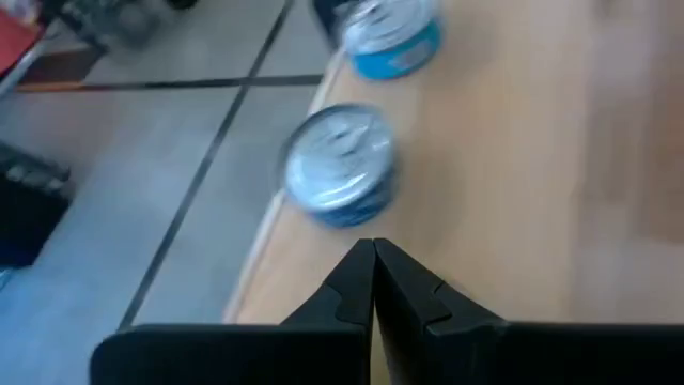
quick check: the spot at pixel (276, 292) or the spot at pixel (402, 270) closer to cam?
A. the spot at pixel (402, 270)
B. the spot at pixel (276, 292)
A
quick check: the spot at pixel (141, 71) or the spot at pixel (197, 321) closer to cam?
A. the spot at pixel (197, 321)
B. the spot at pixel (141, 71)
A
quick check: the spot at pixel (508, 249) or the spot at pixel (278, 73) closer to cam?
A. the spot at pixel (278, 73)
B. the spot at pixel (508, 249)
B
Compute the depth of the spot at pixel (601, 288) in camera coordinates.
A. 287 mm
B. 202 mm
C. 577 mm
D. 407 mm
B
